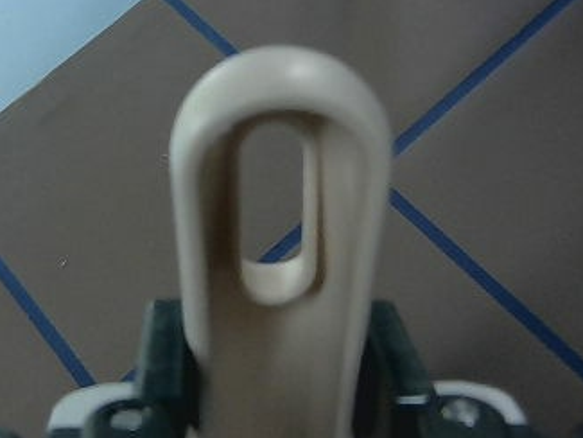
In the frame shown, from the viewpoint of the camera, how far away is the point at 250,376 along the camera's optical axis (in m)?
0.158

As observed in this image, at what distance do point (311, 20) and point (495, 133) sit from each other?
0.542ft

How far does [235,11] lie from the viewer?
0.658 m

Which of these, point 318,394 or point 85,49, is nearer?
point 318,394

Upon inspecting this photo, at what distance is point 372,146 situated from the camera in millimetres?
116

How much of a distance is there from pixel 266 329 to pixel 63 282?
1.521 ft

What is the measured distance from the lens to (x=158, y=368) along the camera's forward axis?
0.423 ft

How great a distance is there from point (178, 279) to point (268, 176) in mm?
96

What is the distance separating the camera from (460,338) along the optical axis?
1.792 feet

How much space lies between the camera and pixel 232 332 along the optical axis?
151 mm

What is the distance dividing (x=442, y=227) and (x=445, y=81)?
0.112 meters

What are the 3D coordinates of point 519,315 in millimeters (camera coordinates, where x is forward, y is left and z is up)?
(548, -141, -59)

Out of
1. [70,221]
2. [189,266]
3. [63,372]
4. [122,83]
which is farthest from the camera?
[122,83]

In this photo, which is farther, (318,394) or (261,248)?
(261,248)

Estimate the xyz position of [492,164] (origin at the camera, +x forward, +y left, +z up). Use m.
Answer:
(0.587, -0.136, 0.038)

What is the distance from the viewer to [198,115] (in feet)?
0.380

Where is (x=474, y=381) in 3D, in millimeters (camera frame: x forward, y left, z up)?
(536, -110, -98)

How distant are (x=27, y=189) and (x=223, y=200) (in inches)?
20.61

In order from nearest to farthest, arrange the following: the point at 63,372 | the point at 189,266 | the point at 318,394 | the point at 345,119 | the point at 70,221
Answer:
the point at 345,119 < the point at 189,266 < the point at 318,394 < the point at 63,372 < the point at 70,221

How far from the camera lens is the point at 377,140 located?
0.116 m

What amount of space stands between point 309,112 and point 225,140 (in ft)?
0.042

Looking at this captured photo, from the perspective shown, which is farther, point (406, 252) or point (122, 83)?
point (122, 83)

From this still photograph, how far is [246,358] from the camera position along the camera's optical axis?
155 millimetres
